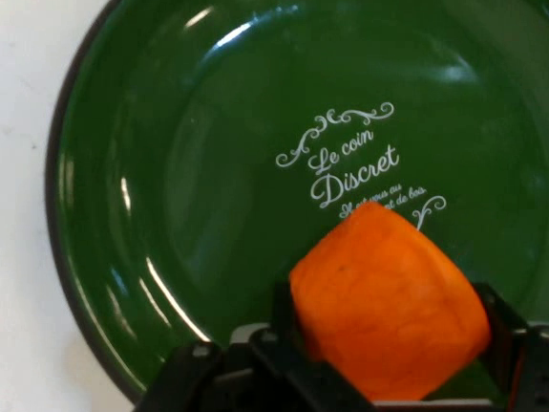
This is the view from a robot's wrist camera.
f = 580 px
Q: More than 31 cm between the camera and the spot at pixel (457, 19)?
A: no
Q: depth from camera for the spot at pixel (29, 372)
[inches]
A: about 9.0 in
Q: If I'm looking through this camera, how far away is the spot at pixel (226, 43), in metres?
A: about 0.251 m
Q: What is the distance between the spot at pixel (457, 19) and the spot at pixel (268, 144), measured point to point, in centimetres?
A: about 9.4 cm
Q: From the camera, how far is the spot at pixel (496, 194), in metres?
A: about 0.235 m
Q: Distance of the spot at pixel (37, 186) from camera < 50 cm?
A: yes
